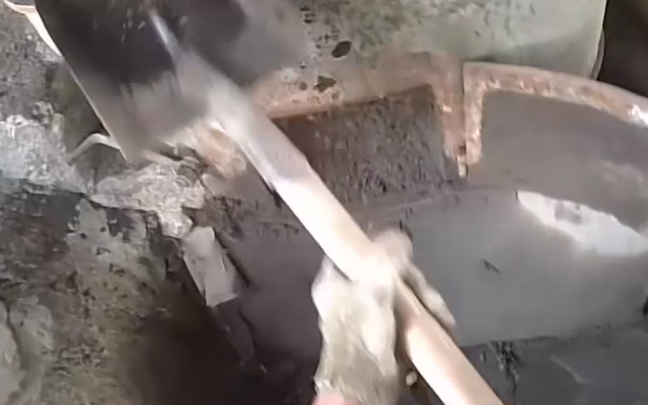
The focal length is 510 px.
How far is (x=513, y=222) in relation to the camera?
105.0cm

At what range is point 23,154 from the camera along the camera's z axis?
3.038 feet

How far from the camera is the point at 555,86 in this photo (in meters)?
0.723

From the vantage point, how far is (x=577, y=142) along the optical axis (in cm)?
81.0

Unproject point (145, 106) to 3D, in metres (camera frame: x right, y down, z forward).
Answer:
(-0.183, -0.103, 0.502)

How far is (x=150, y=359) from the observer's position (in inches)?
43.46

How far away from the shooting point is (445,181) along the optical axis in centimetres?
103.0

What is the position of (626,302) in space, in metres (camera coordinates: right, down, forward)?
(0.851, 0.255, 1.237)

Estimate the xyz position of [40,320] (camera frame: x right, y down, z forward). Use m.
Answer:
(-0.550, 0.209, 0.860)

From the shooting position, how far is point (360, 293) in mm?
366

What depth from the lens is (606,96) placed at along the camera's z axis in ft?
2.269

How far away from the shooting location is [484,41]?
0.770 m
